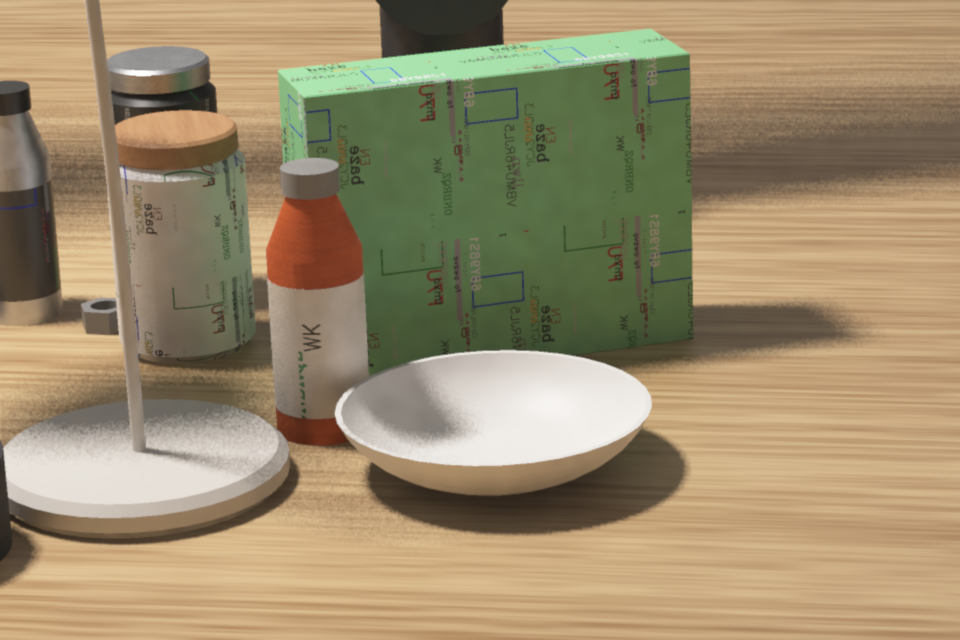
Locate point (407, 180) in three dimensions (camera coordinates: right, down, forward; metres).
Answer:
(-0.039, -0.075, 1.589)

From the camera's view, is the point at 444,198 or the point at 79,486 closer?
the point at 79,486

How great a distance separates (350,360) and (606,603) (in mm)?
247

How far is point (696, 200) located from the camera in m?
1.916

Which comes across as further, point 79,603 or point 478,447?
point 478,447

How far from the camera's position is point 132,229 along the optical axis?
1.637m

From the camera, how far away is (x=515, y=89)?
62.64 inches

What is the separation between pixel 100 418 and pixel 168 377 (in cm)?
11.0

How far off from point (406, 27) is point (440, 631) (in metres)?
0.605

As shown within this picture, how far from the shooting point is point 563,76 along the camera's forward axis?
159.7 cm

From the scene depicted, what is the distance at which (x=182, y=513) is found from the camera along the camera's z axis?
4.693 ft

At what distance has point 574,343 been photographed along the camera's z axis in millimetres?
1649

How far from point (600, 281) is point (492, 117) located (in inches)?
4.60

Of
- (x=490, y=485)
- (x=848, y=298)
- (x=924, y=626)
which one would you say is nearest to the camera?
(x=924, y=626)

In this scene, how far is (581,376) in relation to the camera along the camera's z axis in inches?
60.90

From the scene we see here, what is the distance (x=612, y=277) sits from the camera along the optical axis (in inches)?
64.68

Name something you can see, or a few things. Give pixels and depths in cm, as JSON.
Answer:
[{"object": "box", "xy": [511, 192], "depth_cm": 160.9}, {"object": "bowl", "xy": [493, 419], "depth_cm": 154.7}]

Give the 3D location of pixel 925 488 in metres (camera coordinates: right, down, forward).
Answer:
(0.219, 0.083, 1.457)
